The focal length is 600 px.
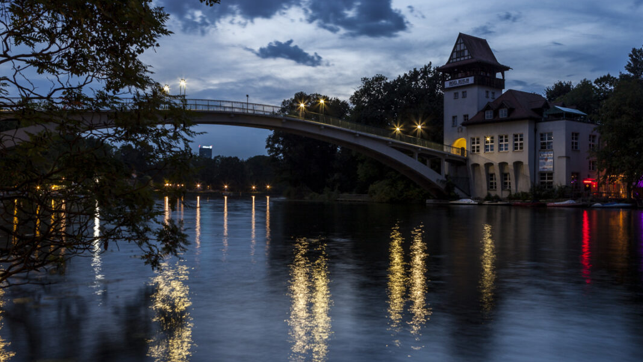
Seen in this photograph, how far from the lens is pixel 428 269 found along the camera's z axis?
1344 cm

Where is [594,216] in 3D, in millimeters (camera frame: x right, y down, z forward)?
(17731, 2329, 39011)

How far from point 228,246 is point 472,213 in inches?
1091

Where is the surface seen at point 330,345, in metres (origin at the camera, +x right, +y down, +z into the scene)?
(0.11, 1.91, 6.91)

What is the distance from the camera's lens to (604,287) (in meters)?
11.1

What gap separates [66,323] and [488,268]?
362 inches

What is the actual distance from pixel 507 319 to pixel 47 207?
20.4ft

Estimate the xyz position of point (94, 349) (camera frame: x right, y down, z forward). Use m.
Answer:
(-2.61, 1.93, 6.79)

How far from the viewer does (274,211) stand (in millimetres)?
46217

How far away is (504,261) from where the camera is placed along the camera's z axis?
49.0 ft

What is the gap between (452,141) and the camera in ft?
243

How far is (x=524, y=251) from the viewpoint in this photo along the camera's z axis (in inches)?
685

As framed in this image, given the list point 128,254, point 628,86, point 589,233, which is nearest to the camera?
point 128,254

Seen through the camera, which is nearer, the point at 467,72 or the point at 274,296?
the point at 274,296

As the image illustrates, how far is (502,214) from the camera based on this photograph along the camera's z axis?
42060 millimetres

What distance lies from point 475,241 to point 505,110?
163ft

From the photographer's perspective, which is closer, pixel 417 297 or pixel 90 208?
pixel 90 208

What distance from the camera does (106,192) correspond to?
694 cm

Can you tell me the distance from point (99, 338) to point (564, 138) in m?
61.9

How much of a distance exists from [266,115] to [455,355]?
52.9 meters

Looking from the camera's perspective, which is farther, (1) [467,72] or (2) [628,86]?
(1) [467,72]

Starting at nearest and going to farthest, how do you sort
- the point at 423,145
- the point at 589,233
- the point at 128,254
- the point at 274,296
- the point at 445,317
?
the point at 445,317, the point at 274,296, the point at 128,254, the point at 589,233, the point at 423,145

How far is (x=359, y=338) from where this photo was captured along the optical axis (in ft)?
23.7
